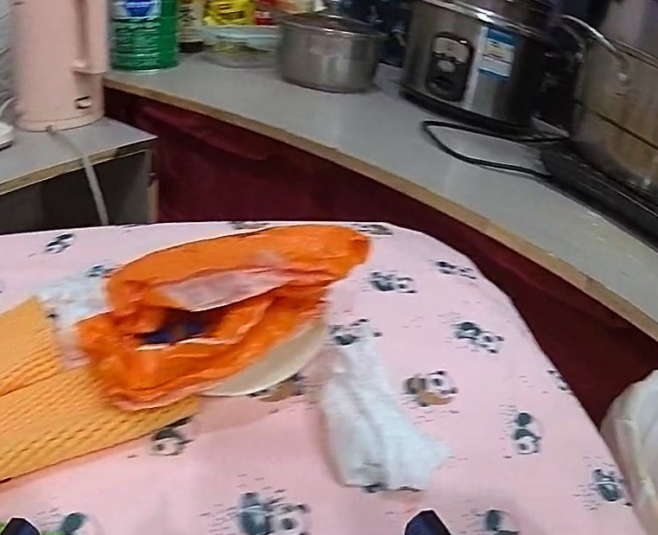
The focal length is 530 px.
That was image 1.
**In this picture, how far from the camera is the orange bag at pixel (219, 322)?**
The camera is 25.6 centimeters from the orange bag at pixel (219, 322).

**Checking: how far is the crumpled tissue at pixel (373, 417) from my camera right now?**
The camera is 27.5 centimeters from the crumpled tissue at pixel (373, 417).

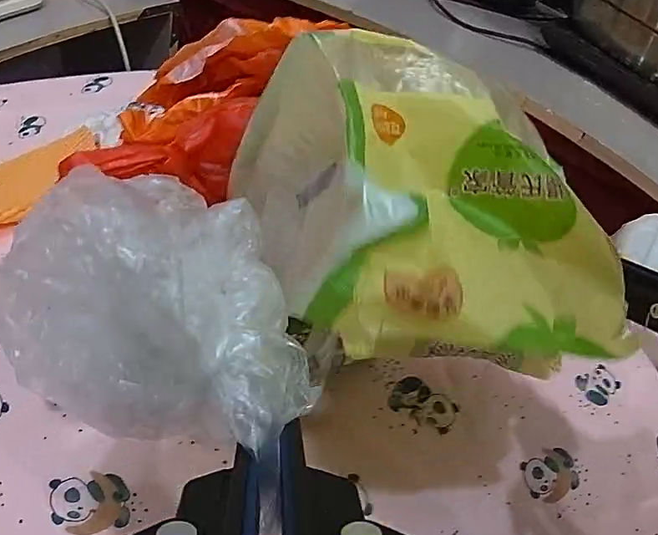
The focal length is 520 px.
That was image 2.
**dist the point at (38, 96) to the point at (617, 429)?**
I get 51.0 centimeters.

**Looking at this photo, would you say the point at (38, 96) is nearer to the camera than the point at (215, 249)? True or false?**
false

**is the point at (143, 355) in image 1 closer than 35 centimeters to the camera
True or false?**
true

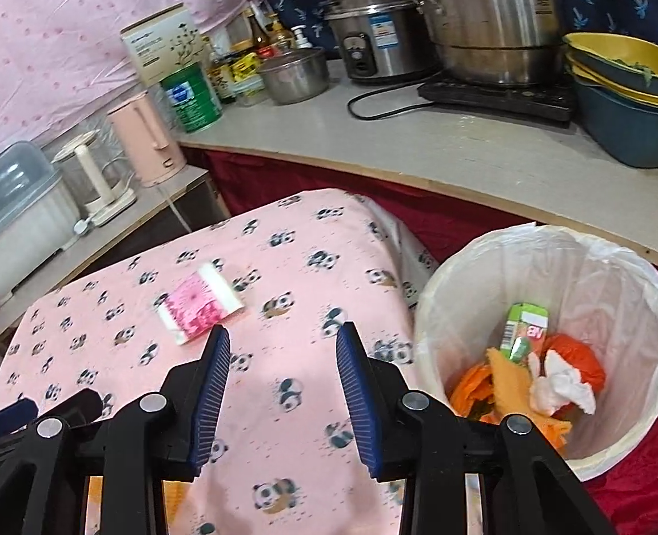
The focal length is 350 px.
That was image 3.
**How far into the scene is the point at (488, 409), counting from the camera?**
I'd say 32.8 centimeters.

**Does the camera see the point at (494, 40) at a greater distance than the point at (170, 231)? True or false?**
false

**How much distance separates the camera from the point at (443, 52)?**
Depth: 51.1 centimeters.

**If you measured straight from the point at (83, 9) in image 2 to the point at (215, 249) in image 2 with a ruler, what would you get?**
It comes to 70.8 centimeters.

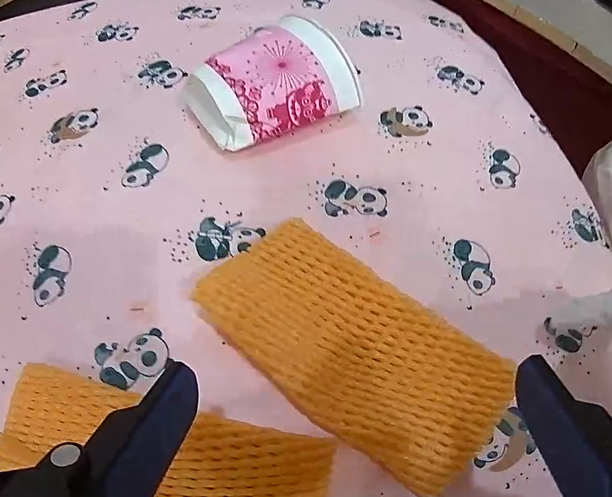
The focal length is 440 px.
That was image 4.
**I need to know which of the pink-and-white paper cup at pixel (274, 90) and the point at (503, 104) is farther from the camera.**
Probably the point at (503, 104).

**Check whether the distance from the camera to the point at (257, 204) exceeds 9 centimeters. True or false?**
true

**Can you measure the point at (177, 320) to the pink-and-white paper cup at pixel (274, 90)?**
The distance is about 13.0 centimeters.

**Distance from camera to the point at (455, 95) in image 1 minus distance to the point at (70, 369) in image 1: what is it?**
Roughly 52.5 centimeters farther from the camera.

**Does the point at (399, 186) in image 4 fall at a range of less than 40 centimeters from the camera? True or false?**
true

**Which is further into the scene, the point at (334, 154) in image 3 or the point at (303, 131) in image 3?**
I think the point at (303, 131) in image 3.

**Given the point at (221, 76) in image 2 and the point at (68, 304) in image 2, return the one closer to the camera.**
The point at (68, 304) in image 2 is the nearer one.

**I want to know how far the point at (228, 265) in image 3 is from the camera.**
The point at (228, 265) in image 3 sits about 44.9 centimeters away.

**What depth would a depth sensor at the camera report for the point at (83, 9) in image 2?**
Depth: 61.6 centimeters.

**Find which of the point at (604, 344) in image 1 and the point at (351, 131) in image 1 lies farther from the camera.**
The farther one is the point at (351, 131) in image 1.

